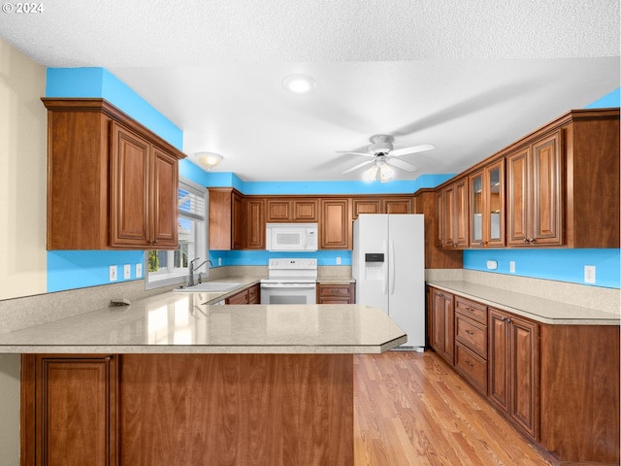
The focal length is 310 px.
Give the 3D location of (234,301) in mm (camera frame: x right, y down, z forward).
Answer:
(-819, 736, 3338)

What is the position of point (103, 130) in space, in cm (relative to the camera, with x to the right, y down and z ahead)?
(-115, -57, 172)

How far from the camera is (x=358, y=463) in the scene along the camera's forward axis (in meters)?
1.95

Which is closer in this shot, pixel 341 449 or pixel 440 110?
pixel 341 449

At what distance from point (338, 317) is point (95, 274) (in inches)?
63.8

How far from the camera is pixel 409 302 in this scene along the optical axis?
13.6 ft

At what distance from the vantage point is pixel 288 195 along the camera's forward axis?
488cm

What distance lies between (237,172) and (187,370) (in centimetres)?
329

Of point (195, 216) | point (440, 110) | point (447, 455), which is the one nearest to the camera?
point (447, 455)

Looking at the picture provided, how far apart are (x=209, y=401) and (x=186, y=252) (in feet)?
9.20

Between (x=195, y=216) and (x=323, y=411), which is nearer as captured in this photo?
(x=323, y=411)

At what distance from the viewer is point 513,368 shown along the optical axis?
2271mm

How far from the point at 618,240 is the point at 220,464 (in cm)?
267

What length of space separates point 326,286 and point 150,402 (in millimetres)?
3135

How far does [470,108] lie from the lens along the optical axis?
2355 mm

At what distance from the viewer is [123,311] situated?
2051 millimetres

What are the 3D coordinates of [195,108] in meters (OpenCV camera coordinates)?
(-0.89, -0.96, 2.39)

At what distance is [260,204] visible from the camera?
491cm

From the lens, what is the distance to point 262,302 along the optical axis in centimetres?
437

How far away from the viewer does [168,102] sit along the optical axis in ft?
7.54

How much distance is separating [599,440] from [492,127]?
2363mm

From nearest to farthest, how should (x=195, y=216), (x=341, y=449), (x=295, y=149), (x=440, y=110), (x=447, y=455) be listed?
(x=341, y=449) < (x=447, y=455) < (x=440, y=110) < (x=295, y=149) < (x=195, y=216)
